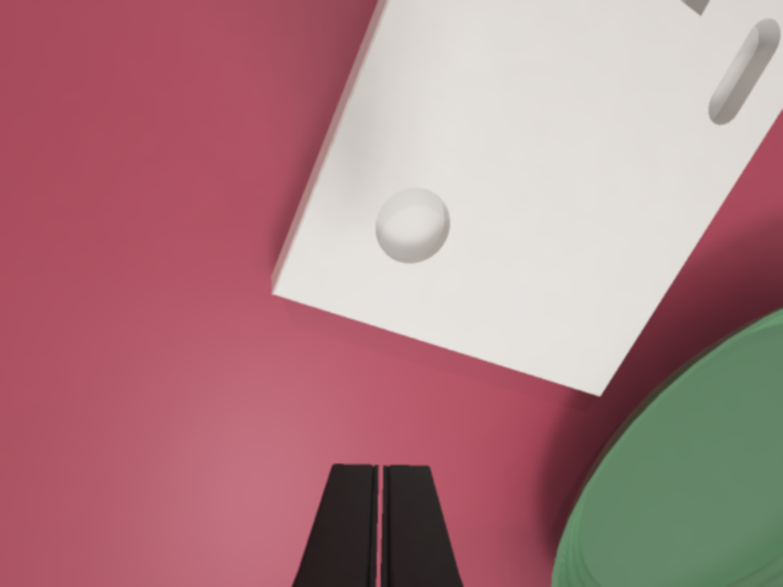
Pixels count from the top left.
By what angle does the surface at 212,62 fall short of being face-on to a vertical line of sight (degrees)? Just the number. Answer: 0
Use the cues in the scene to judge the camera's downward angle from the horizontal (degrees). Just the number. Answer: 64
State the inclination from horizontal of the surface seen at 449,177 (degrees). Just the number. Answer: 0
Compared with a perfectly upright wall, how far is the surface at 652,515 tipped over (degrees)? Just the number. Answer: 90
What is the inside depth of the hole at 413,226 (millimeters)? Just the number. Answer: 4
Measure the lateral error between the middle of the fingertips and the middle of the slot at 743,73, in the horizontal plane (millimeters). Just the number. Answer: 131
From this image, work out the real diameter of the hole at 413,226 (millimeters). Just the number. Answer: 20
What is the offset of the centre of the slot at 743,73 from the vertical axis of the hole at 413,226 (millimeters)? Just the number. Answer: 96
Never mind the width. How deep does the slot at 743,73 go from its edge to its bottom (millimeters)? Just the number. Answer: 6
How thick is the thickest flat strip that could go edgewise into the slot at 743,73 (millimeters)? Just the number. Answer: 11
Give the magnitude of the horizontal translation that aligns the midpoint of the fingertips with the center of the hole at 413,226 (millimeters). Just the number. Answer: 41
